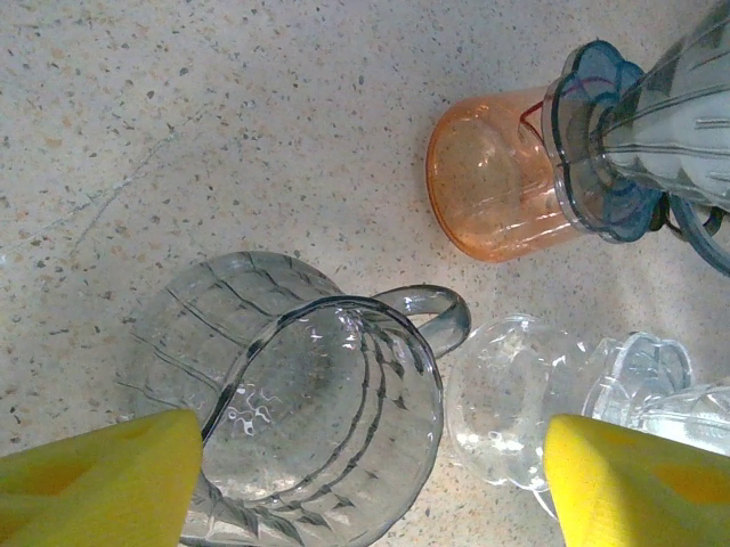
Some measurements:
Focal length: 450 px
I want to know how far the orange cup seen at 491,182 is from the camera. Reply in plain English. Somewhere near 23.1 cm.
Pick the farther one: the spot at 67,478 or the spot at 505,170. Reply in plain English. Farther: the spot at 505,170
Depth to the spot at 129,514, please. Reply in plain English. Roughly 6.8 cm.
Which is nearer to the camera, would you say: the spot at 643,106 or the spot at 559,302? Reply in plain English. The spot at 643,106 is in front.
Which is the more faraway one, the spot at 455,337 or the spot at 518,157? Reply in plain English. The spot at 518,157, by depth.
